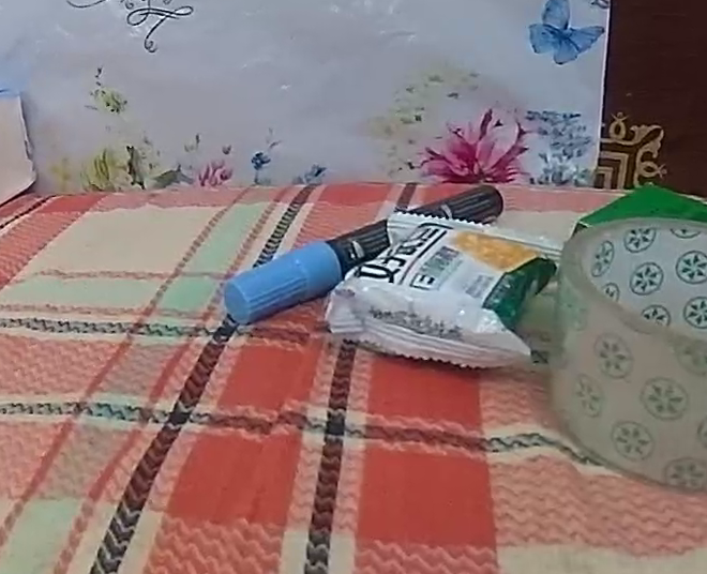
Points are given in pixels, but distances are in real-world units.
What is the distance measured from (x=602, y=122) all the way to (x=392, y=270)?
0.689 ft

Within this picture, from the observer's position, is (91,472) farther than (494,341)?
No

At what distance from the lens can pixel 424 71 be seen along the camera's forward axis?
399mm

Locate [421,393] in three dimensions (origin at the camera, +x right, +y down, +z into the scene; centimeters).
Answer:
(1.9, 3.0, 22.7)

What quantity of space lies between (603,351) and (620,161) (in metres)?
0.239

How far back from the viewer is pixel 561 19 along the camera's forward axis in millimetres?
379

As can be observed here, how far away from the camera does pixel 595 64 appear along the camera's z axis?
38.5 centimetres

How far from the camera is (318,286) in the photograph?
10.98 inches

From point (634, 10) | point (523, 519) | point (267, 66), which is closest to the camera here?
point (523, 519)

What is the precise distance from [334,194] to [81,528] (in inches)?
9.15

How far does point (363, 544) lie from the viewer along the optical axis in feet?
0.564

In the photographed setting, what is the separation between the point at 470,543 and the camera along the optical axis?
0.171m

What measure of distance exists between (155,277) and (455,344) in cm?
13.3

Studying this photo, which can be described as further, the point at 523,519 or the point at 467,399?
the point at 467,399

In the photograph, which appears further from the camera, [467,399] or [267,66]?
[267,66]

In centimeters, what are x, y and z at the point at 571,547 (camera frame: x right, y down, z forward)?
(4.9, 5.9, 16.8)

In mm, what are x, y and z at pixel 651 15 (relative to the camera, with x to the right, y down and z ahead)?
(143, -144, 371)

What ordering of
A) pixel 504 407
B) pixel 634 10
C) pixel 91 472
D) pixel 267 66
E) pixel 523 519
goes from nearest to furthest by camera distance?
pixel 523 519
pixel 91 472
pixel 504 407
pixel 634 10
pixel 267 66

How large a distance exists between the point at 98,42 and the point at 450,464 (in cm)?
32.8

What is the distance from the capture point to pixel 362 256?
0.290 m

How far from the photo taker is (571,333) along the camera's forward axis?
0.670ft

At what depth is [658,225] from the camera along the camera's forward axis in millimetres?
238

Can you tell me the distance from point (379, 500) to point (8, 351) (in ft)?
0.494
